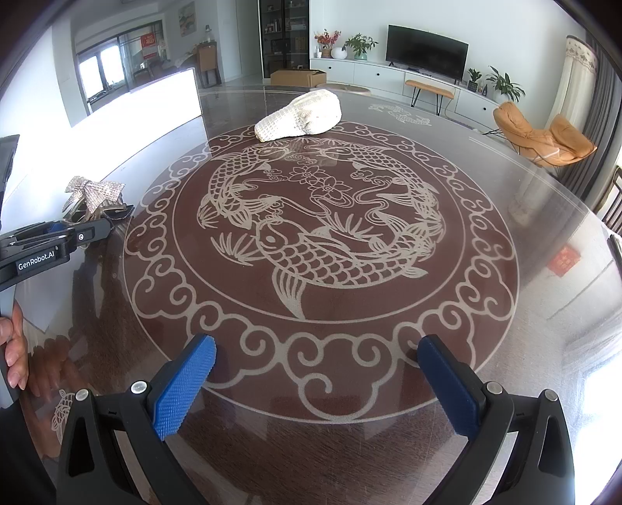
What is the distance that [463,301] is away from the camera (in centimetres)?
12.9

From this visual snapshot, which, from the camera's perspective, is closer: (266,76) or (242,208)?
(242,208)

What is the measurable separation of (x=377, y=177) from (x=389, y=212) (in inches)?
1.93

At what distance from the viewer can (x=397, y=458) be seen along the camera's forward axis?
0.264 ft

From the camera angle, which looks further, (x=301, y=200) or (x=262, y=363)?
(x=301, y=200)

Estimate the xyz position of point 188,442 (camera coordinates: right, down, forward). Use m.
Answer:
(-0.063, 0.088, 0.083)

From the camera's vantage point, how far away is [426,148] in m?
0.250

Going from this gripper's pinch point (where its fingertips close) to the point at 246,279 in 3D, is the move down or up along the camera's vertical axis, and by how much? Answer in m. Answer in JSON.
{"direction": "up", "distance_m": 0.029}

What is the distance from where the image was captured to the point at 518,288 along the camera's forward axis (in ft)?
0.435

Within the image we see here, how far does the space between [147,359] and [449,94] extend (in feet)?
8.886

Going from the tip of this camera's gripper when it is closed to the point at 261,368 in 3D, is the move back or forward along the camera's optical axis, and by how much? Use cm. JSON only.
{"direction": "back", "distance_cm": 2.0}

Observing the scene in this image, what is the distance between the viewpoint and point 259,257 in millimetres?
150

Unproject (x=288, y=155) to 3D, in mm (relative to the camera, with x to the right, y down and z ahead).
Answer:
(-27, -114, 228)

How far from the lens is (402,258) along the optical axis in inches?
5.86

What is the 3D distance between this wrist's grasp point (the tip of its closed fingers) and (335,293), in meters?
0.025

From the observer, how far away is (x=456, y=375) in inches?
2.80

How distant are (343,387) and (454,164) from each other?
27.1 cm

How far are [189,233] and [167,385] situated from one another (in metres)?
0.128

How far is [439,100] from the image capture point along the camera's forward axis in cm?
181.1

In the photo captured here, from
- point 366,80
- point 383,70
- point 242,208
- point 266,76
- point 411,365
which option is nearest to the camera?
point 411,365

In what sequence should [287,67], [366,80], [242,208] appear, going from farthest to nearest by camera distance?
[287,67] → [366,80] → [242,208]

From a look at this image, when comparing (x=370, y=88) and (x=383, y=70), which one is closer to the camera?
(x=383, y=70)

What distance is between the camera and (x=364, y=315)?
0.126 meters

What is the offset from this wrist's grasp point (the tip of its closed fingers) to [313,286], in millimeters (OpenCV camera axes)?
(-2, -25, 8)

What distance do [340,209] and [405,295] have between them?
81mm

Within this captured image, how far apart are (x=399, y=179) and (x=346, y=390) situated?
0.606 ft

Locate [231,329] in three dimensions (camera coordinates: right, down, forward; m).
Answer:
(-0.045, 0.034, 0.121)
